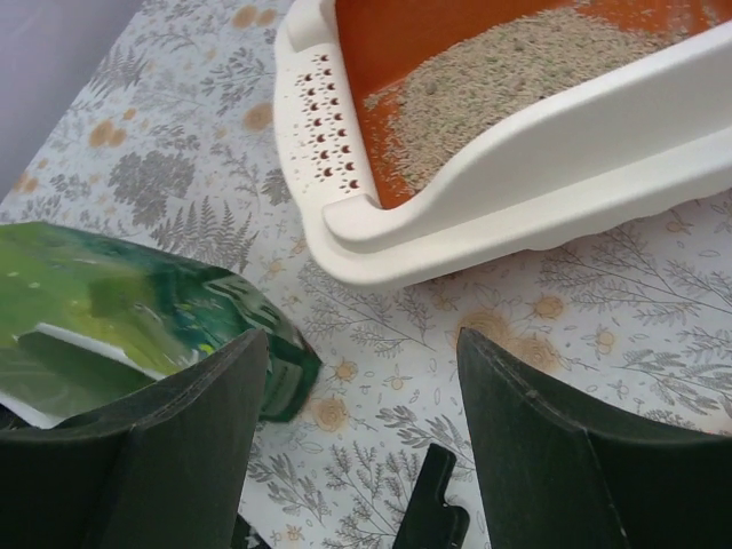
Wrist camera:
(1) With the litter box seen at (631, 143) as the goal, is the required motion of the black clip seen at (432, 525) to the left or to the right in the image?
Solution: Right.
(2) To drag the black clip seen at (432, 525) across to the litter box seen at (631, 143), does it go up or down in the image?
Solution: Up.
